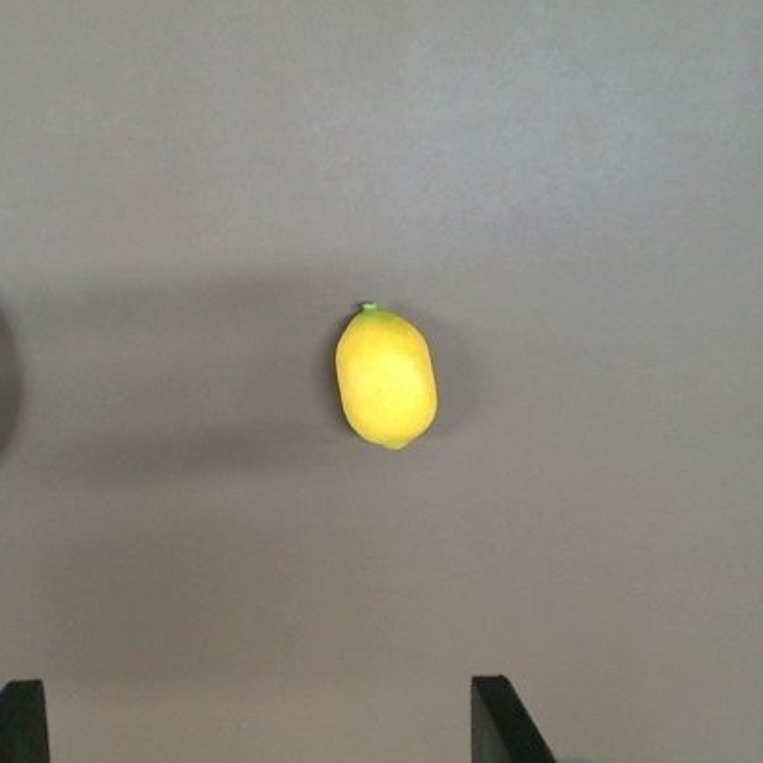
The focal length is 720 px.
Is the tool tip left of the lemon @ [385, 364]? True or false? true
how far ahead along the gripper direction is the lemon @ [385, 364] I'd say 27.2 centimetres.
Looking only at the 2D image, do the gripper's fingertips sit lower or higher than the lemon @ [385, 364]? The gripper's fingertips are lower in the 2D image.
